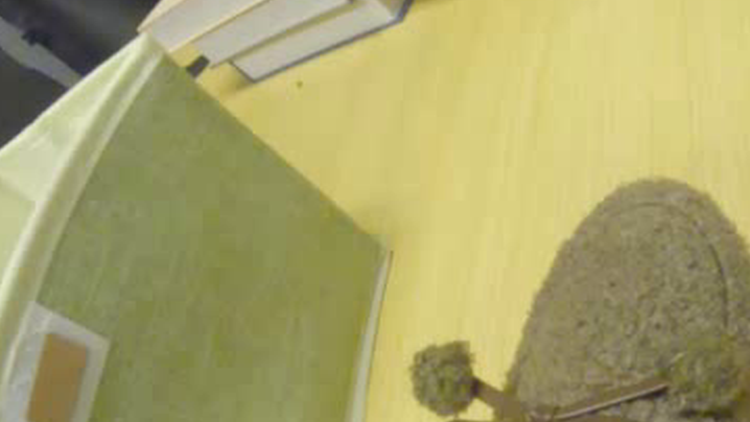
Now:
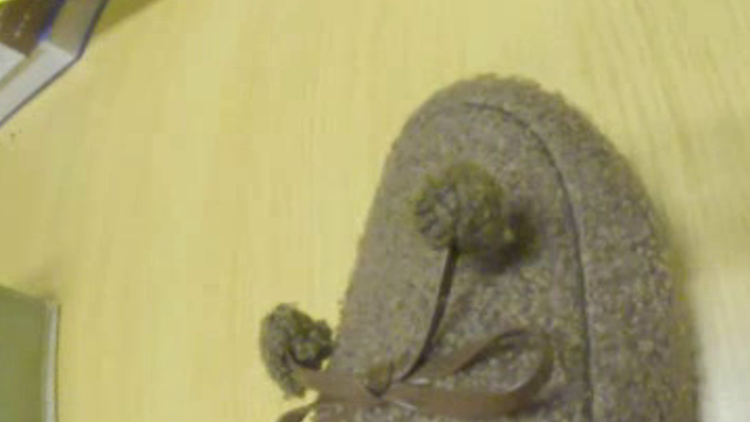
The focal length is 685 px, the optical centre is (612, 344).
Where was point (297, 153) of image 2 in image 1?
[748, 150]
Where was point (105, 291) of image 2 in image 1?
[451, 252]
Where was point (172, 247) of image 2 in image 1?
[567, 218]
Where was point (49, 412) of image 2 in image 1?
[344, 370]
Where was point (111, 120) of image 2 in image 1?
[456, 84]
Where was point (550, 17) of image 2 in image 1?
out of view
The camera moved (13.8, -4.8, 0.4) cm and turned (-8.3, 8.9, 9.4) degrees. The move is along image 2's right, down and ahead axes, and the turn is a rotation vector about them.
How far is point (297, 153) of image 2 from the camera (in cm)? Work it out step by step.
Same point in image 1: (748, 150)
Lens distortion: too large to triangulate
Estimated depth: about 27.5 cm
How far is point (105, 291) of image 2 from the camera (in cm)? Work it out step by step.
Same point in image 1: (451, 252)
Lens distortion: too large to triangulate
Estimated depth: about 30.2 cm
